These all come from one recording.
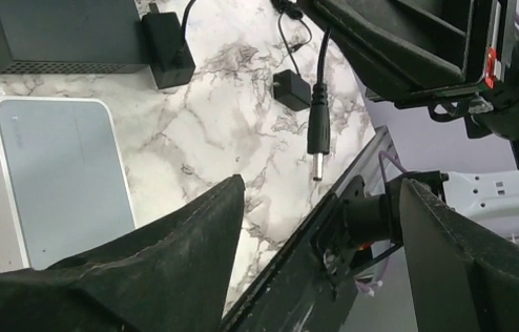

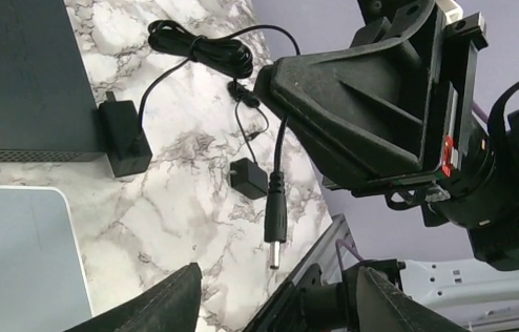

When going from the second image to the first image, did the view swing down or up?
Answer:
Down
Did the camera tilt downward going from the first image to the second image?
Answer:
No
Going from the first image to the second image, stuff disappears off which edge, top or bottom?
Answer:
Bottom
